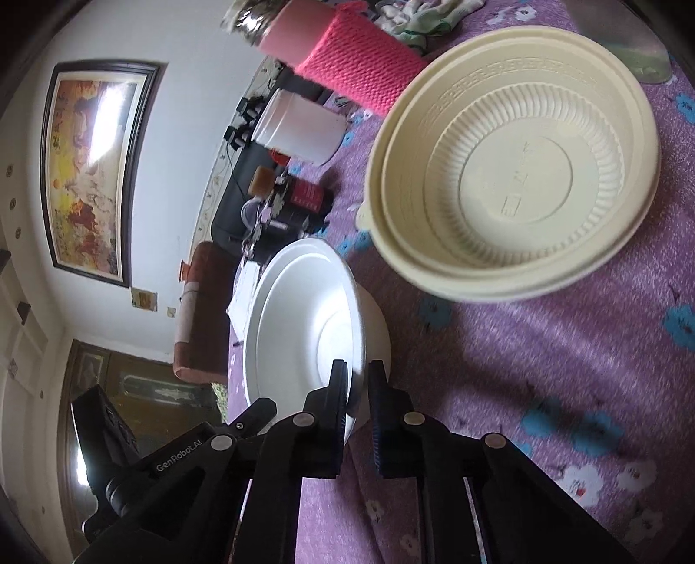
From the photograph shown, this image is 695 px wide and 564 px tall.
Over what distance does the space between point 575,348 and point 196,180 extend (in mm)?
1866

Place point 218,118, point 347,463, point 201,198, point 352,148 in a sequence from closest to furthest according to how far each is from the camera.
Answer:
point 347,463 < point 352,148 < point 218,118 < point 201,198

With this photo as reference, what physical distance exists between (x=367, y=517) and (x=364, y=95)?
1.063 ft

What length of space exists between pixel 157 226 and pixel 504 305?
2129mm

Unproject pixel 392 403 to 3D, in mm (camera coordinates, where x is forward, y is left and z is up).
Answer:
(84, -12, -35)

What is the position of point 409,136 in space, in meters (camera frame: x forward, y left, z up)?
(0.130, -0.031, 0.092)

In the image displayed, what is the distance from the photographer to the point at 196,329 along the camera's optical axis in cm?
131.8

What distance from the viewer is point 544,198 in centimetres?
9.5

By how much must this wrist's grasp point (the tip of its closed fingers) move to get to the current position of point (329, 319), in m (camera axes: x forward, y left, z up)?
(0.072, 0.020, 0.020)

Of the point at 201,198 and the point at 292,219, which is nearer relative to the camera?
the point at 292,219

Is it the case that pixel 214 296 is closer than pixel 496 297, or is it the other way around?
pixel 496 297

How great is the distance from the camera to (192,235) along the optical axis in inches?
66.43

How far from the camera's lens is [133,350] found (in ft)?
8.200

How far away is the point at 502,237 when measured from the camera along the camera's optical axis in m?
0.113

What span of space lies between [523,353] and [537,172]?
8.7 cm

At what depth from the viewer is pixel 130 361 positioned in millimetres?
2452

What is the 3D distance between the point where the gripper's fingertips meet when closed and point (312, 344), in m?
0.090

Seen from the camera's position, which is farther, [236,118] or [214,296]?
[214,296]

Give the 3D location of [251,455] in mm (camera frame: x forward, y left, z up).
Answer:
(64, 30, -46)

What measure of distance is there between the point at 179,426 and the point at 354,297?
347.9 centimetres

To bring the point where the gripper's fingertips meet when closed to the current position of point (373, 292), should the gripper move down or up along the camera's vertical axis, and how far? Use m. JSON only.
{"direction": "up", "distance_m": 0.041}

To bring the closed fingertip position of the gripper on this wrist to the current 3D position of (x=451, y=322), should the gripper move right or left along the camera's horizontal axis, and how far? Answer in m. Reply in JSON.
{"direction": "right", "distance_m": 0.048}

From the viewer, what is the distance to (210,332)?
1369 mm

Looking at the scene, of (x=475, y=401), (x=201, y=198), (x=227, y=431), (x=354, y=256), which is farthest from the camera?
(x=201, y=198)

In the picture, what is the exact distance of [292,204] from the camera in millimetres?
256

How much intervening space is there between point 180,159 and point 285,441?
179.9 centimetres

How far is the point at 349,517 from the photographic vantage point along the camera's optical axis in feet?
0.496
